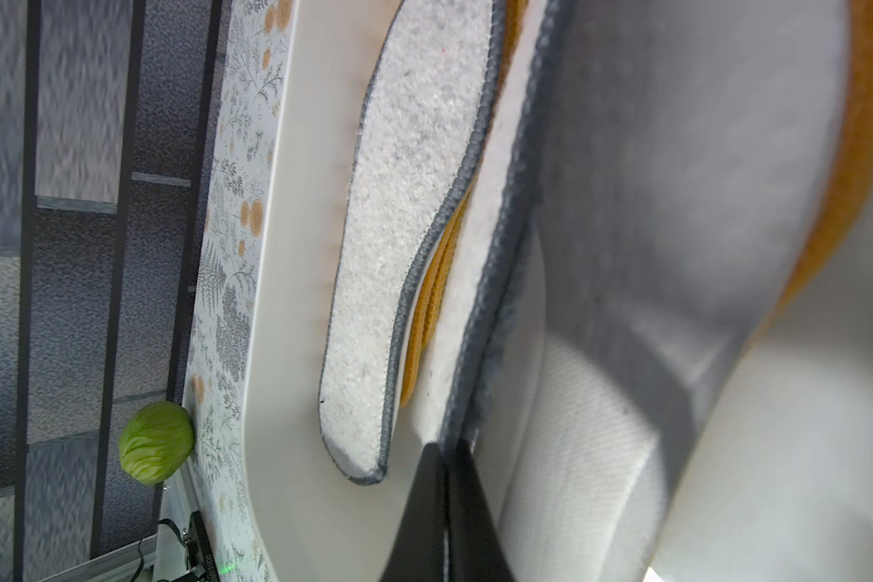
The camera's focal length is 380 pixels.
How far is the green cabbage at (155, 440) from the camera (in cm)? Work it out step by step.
Physical span ≈ 9.1 cm
Opposite edges: (132, 417), (180, 465)
Apparent span = sqrt((180 - 132)^2 + (465 - 417)^2) = 68 px
Distance from the camera = focal length * physical span / apparent span = 380 * 9.1 / 68 = 50.9 cm
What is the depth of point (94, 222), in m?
0.527
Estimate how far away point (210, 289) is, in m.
0.532
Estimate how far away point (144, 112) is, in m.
0.525
